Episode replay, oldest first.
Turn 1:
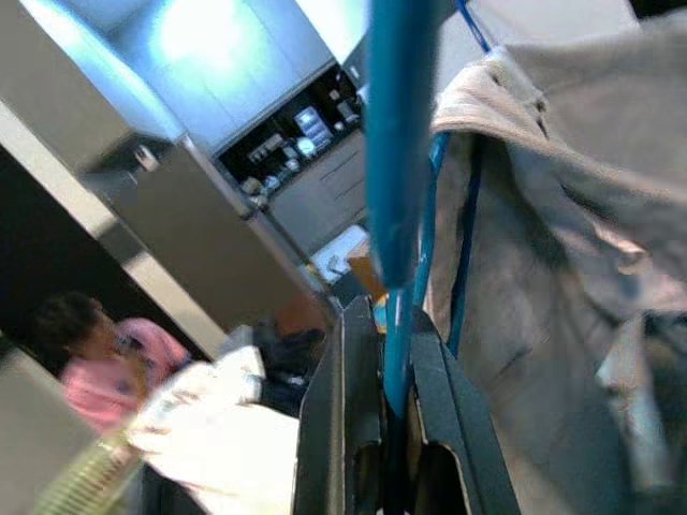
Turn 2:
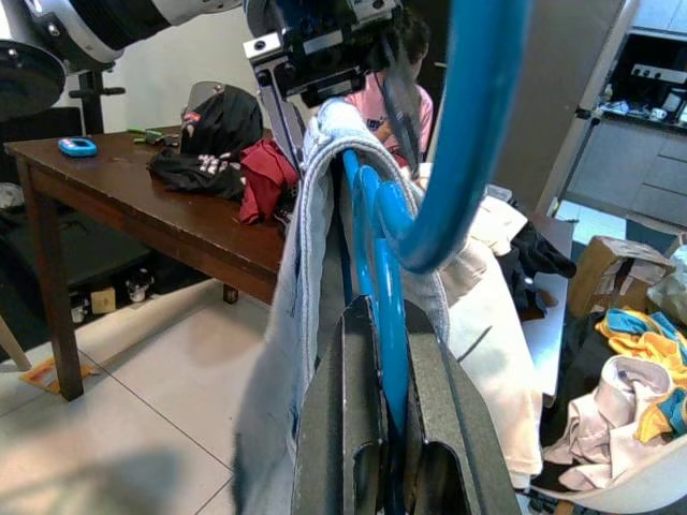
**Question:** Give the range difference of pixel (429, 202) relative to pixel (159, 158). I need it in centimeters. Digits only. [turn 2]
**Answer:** -76.2

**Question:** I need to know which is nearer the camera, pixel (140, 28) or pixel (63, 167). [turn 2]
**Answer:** pixel (140, 28)

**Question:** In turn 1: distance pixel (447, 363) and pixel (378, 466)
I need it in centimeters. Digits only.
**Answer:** 2.2

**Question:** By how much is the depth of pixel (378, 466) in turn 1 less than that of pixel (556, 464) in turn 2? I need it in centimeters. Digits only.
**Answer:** 55.5

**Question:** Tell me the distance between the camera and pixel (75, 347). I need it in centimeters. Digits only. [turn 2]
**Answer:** 108.9

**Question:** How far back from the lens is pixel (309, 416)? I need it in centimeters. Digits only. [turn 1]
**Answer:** 6.9

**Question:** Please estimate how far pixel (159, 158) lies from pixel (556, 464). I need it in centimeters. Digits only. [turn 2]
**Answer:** 84.7

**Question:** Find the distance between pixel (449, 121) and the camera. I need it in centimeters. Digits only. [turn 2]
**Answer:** 6.3

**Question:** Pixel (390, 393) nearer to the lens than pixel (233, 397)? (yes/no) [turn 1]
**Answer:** yes

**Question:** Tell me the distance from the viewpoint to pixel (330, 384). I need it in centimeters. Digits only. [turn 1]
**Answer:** 7.4

